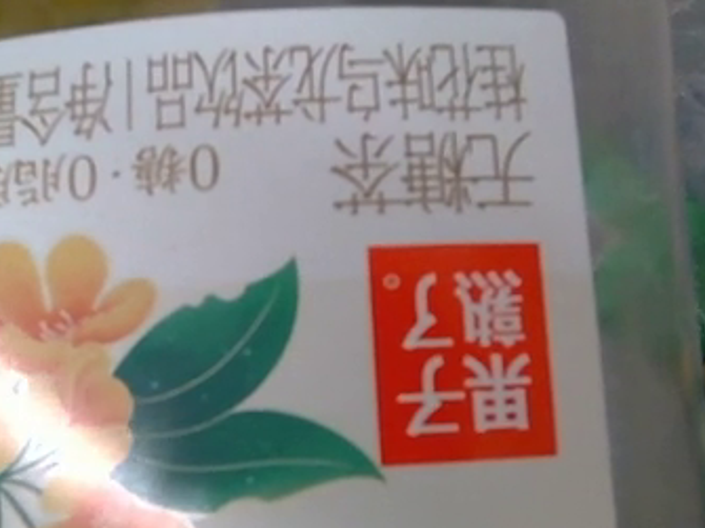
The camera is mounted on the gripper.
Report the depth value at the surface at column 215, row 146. About 2.2 inches.
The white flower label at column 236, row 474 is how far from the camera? The depth is 2.0 inches.
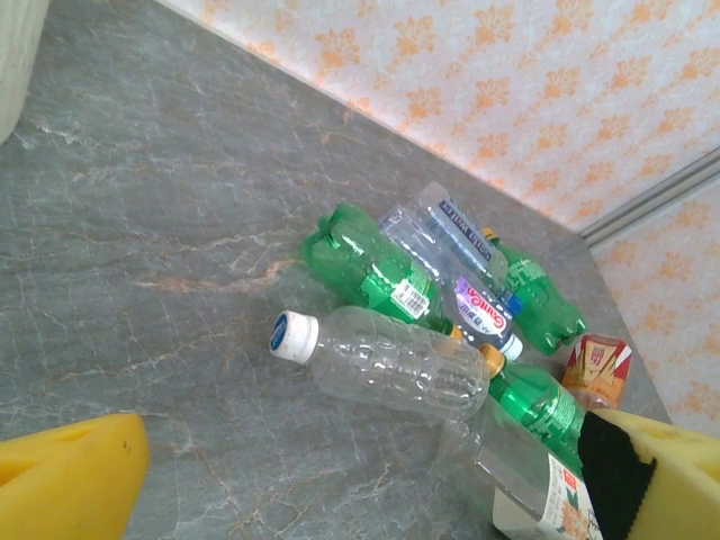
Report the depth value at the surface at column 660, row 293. About 30.1 inches.
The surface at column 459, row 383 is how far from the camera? The depth is 12.3 inches.
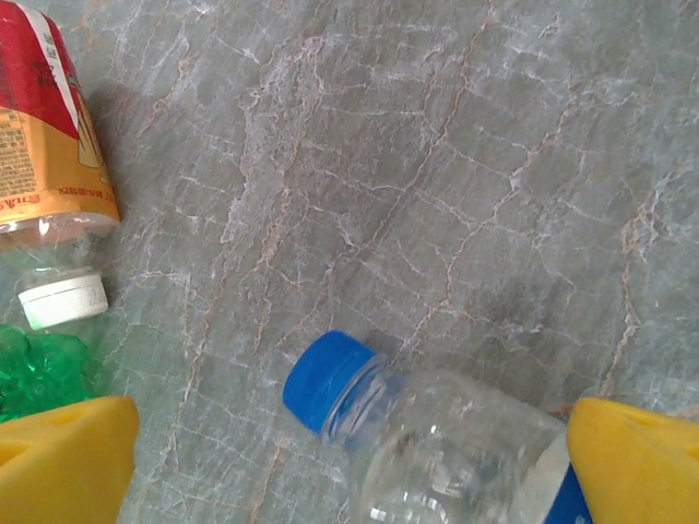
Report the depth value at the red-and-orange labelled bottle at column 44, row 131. About 6.6 inches.
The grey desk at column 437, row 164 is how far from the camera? The depth is 6.1 inches.
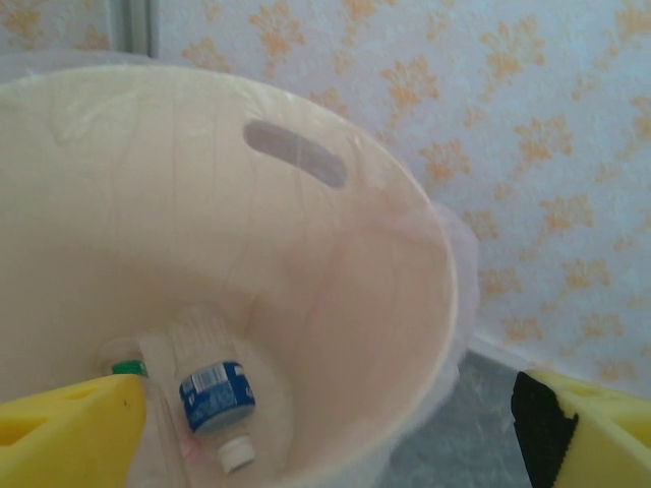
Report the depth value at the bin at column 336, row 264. About 12.8 inches.
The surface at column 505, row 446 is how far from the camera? The depth is 18.6 inches.
